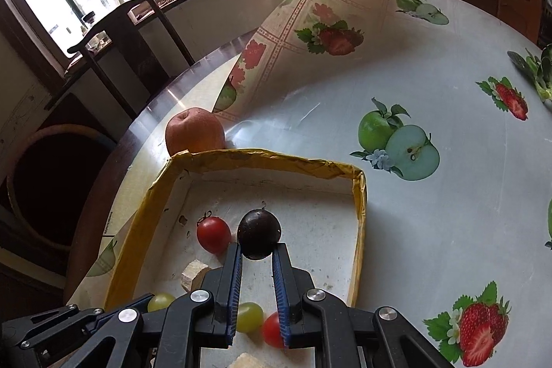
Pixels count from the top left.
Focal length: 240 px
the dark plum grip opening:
2.4 centimeters
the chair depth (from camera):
74.0 centimeters
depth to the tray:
20.3 centimeters
